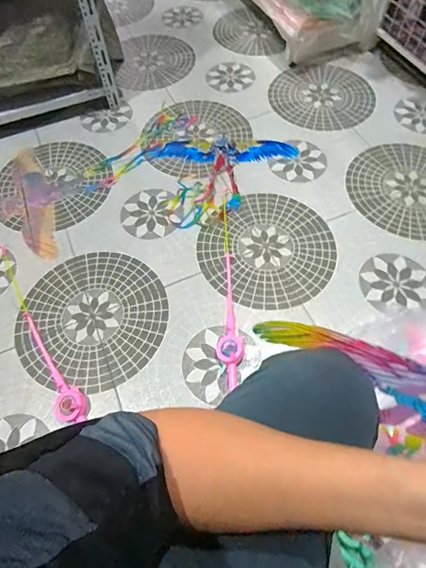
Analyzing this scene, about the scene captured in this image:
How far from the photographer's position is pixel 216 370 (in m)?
0.88

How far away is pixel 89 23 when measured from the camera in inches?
41.83

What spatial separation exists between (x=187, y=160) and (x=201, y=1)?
103.1 cm

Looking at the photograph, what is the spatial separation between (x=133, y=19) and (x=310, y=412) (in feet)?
5.84

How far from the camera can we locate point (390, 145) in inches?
46.72

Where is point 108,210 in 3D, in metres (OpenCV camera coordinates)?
(-0.311, -0.220, 1.103)

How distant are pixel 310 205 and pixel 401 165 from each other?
1.085ft

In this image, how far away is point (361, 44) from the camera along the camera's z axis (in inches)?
54.11

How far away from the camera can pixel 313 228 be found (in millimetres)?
1053

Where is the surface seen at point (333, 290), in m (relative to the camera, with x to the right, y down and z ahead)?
(0.310, 0.014, 0.970)

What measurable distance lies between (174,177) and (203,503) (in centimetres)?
98.7

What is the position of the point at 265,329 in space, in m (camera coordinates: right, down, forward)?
(0.069, 0.059, 0.497)

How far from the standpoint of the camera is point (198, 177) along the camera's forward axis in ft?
3.81

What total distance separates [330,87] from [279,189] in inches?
20.34

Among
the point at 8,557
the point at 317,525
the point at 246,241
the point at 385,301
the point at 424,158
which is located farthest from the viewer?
the point at 424,158

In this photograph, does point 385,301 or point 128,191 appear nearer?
point 385,301

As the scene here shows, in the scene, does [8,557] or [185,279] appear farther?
[185,279]

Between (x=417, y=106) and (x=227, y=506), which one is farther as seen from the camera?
(x=417, y=106)

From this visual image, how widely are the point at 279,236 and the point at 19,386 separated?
753 mm

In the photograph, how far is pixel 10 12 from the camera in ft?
3.34

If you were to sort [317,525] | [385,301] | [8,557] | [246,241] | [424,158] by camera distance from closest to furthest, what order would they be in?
[8,557]
[317,525]
[385,301]
[246,241]
[424,158]

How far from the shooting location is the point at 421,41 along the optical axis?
121.3cm

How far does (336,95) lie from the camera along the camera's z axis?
1.30 metres
